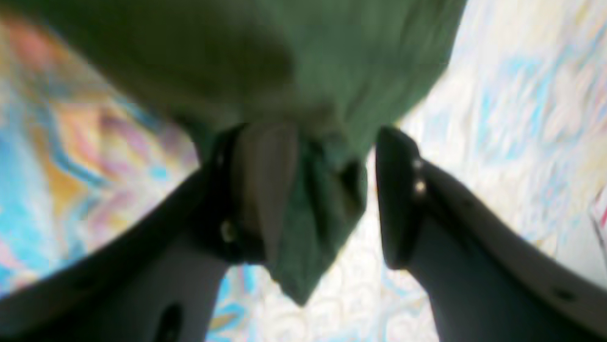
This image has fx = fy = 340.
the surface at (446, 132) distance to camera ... 23.4 cm
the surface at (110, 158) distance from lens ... 14.3 cm
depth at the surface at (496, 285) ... 6.0 cm
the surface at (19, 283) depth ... 14.1 cm
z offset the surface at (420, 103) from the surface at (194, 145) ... 5.8 cm
